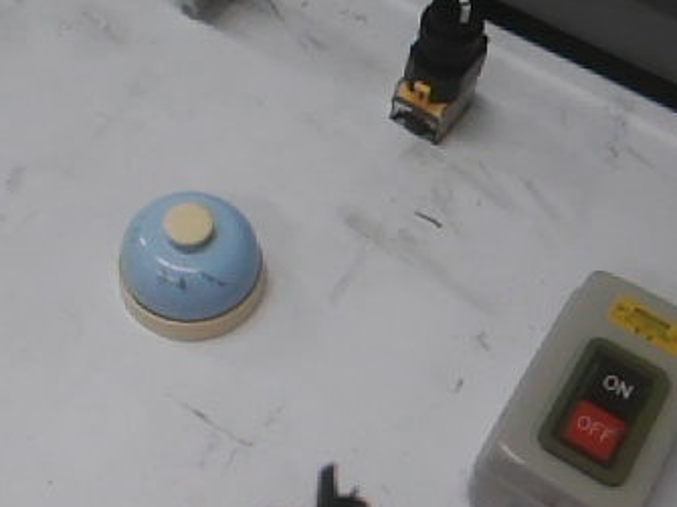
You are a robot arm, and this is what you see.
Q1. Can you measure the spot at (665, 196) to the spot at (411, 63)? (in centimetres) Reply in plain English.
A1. About 13.8cm.

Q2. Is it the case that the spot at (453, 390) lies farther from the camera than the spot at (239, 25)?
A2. No

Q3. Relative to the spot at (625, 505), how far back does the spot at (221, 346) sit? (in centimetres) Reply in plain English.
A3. Approximately 7.5cm.

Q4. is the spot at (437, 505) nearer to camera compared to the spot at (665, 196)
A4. Yes

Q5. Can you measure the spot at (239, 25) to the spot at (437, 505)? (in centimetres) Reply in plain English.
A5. Straight line: 27.0cm.

